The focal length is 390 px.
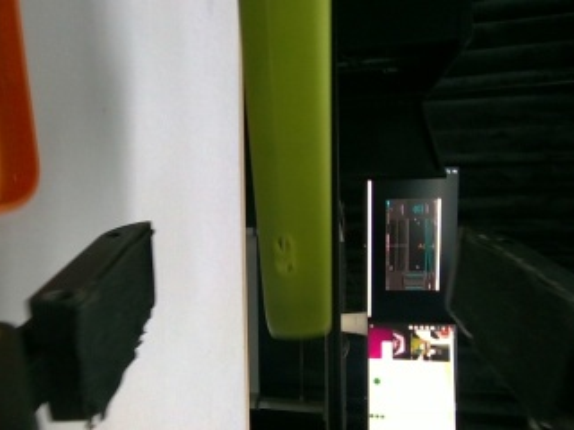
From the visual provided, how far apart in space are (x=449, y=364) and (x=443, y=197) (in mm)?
652

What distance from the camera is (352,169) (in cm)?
147.7

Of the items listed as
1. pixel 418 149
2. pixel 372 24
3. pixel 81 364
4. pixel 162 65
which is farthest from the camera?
pixel 418 149

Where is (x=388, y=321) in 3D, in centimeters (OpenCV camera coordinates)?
(40.0, 42.4, 157.5)

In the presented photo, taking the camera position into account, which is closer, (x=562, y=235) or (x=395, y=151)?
(x=395, y=151)

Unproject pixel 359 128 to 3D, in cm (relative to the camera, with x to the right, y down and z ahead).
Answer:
(27.6, -33.4, 151.6)

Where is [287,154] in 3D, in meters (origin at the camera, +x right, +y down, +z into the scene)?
(0.000, -0.011, 0.071)

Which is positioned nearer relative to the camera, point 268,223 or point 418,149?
point 268,223

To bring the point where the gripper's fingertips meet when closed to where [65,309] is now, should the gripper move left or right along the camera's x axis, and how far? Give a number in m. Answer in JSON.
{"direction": "left", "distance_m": 0.037}

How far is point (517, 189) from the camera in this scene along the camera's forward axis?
1.701 m

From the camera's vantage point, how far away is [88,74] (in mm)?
171

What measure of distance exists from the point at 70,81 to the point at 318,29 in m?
0.137

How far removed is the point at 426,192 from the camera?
1.503 m

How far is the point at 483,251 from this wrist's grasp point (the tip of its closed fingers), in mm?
49

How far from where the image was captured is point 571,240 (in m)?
1.714

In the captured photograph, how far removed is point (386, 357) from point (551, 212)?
93.4cm

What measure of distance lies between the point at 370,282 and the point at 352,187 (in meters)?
0.384

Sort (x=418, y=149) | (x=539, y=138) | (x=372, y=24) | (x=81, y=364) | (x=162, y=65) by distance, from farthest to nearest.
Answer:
(x=539, y=138) > (x=418, y=149) > (x=372, y=24) > (x=162, y=65) > (x=81, y=364)

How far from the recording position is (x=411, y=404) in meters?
1.561

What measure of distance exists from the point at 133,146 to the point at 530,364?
19.8cm

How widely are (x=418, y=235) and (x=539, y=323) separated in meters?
1.525

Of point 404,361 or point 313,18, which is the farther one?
point 404,361

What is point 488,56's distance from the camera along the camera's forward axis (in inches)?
67.64

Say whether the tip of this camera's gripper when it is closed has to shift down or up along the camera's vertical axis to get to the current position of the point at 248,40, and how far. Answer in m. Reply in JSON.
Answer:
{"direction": "up", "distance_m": 0.037}

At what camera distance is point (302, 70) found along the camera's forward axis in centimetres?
6.8

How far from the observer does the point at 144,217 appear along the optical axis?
0.717ft

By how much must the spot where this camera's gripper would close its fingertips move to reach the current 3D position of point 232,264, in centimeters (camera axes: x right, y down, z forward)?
(-5.7, 4.3, 27.5)
